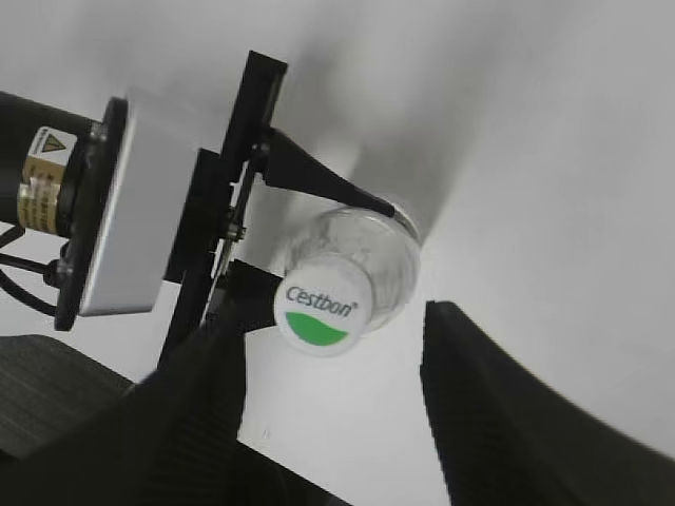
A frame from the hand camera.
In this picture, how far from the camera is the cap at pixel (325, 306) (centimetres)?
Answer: Approx. 17.6 cm.
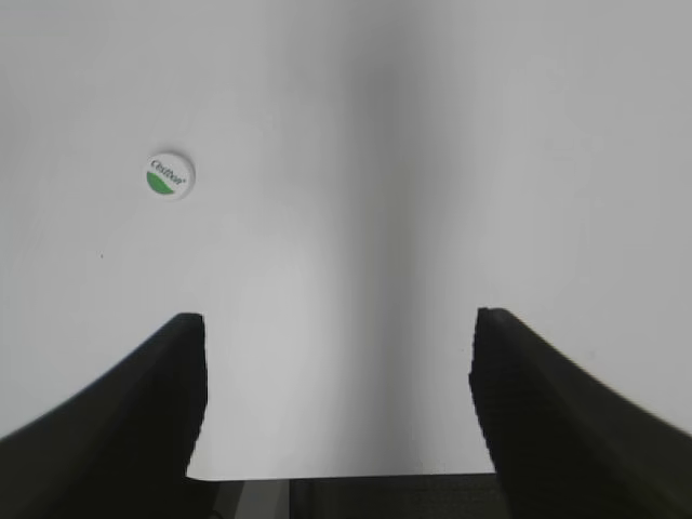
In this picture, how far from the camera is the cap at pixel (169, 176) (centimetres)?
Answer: Approx. 34.9 cm.
